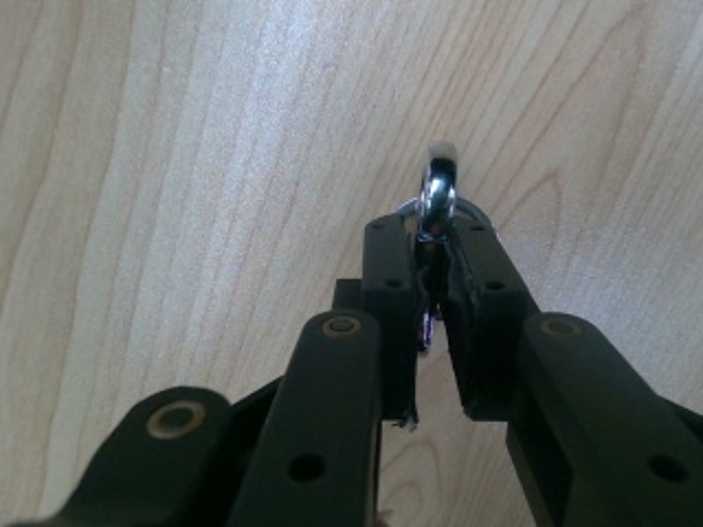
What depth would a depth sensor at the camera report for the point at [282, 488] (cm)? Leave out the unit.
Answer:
4.9
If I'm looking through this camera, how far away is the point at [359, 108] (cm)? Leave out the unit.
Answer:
11.2
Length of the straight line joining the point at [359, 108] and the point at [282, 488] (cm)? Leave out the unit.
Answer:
8.7
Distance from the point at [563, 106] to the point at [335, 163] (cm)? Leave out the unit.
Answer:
5.5
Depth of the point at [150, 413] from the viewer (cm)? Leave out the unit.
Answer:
6.3
